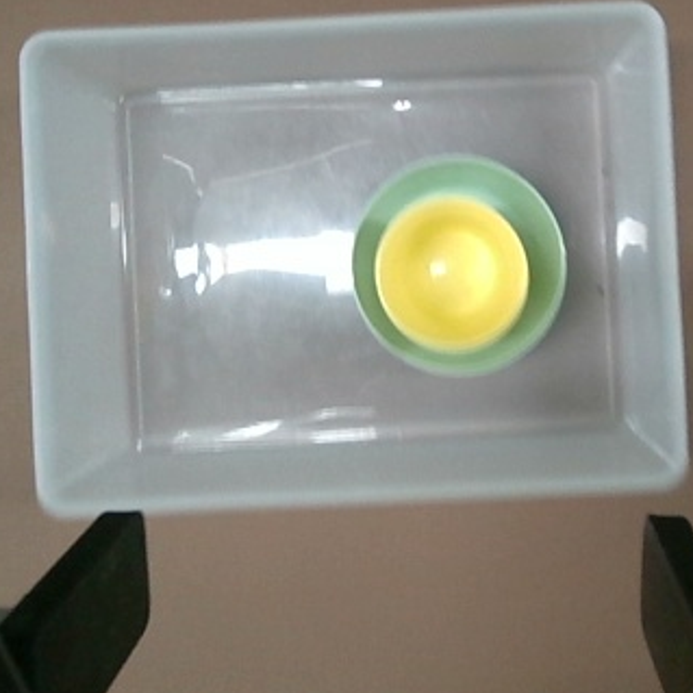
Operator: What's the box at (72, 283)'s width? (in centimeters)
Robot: I'd say 32 cm.
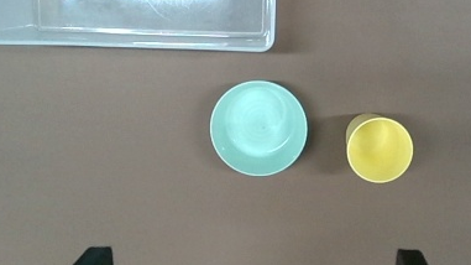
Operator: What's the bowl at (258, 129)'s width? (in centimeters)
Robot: I'd say 13 cm.
